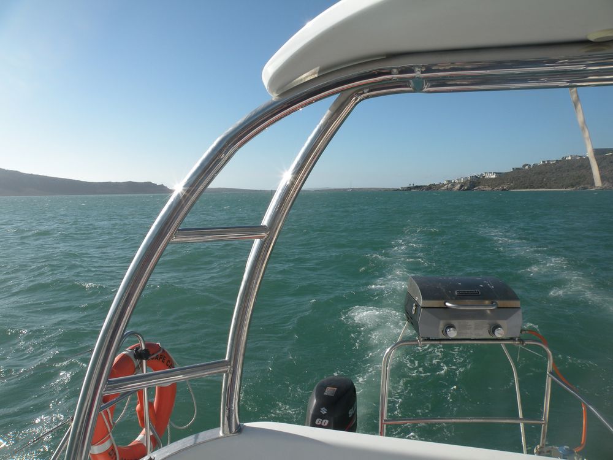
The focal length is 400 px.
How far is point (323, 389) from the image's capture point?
173cm

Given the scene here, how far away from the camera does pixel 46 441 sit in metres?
3.39

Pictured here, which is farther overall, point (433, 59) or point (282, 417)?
point (282, 417)

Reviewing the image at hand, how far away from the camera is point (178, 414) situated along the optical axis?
3.86 metres

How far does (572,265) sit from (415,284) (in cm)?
1031

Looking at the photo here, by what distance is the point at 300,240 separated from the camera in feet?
47.8

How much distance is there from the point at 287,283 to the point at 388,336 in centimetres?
377

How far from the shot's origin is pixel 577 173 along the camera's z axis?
2701mm

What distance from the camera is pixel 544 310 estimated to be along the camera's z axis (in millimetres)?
6375

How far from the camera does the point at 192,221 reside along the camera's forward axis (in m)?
21.8

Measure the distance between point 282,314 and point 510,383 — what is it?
3464 millimetres

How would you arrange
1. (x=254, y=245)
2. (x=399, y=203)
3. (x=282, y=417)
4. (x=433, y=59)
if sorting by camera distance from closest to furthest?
(x=433, y=59)
(x=254, y=245)
(x=282, y=417)
(x=399, y=203)

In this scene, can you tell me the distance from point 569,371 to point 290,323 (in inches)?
142

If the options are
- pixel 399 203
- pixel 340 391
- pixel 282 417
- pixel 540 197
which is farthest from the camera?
pixel 540 197

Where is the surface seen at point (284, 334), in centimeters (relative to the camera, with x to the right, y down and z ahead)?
(-32, 148, 562)

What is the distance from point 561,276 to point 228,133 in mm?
9670

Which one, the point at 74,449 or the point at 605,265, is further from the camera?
the point at 605,265

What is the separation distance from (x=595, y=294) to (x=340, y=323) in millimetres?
4921

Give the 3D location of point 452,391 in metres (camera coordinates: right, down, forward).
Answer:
(1.47, 1.63, 4.02)

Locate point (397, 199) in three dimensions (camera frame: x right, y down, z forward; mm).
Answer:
(11177, -3801, 48812)

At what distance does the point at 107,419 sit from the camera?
4.82 feet

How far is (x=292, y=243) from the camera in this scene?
1391cm

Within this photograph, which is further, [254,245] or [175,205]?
[254,245]
